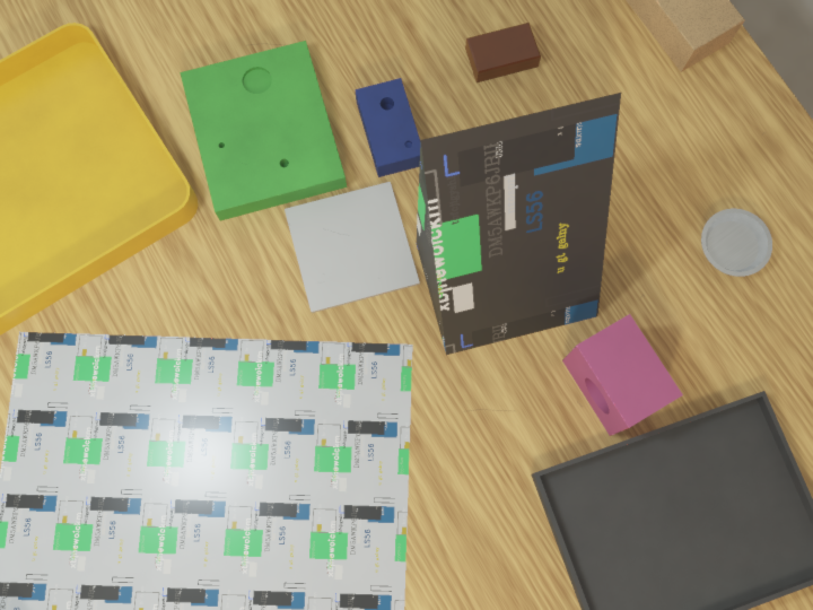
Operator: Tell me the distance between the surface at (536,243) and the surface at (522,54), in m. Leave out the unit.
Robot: 0.19
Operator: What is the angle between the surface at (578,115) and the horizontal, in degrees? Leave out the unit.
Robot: 65
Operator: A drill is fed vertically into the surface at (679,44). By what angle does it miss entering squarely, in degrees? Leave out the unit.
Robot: 90
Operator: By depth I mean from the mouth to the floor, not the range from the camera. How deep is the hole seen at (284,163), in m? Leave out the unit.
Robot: 0.01
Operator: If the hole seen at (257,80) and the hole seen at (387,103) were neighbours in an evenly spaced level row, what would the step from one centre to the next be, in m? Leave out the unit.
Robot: 0.10
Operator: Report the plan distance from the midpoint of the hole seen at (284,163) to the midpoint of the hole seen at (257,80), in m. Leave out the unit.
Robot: 0.07
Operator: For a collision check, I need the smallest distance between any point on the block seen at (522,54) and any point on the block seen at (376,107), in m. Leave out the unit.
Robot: 0.06
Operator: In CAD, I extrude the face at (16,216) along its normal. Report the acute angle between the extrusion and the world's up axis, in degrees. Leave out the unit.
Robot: 0
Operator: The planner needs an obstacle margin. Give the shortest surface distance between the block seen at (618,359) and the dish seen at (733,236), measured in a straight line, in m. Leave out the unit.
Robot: 0.09
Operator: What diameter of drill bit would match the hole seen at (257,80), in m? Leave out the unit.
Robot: 0.02
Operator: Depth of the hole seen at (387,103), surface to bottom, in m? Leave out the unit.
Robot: 0.01
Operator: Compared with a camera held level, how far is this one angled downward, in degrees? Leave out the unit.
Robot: 76
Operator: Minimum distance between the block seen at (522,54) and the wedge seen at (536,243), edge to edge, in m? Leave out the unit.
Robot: 0.12
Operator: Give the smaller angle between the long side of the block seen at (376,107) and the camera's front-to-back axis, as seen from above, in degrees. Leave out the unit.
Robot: 16
